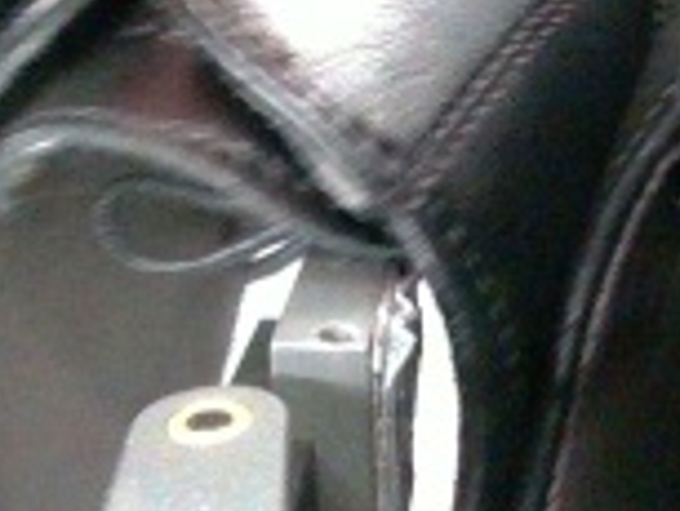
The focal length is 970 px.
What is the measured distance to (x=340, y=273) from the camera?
83mm

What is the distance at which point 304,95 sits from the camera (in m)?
0.08

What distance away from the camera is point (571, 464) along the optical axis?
8.1cm

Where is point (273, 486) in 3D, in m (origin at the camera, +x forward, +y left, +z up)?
(0.065, 0.004, -0.015)

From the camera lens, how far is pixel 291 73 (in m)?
0.08

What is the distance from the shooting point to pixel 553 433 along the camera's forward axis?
0.268 feet

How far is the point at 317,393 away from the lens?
75 mm

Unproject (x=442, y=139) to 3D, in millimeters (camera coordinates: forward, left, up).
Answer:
(80, -9, 10)

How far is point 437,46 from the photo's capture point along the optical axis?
0.08 meters

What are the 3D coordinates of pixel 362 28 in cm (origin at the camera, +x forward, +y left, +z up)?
(8.3, -0.2, 1.9)

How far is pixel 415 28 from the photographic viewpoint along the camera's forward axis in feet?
0.28

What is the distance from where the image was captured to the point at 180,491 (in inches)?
2.56
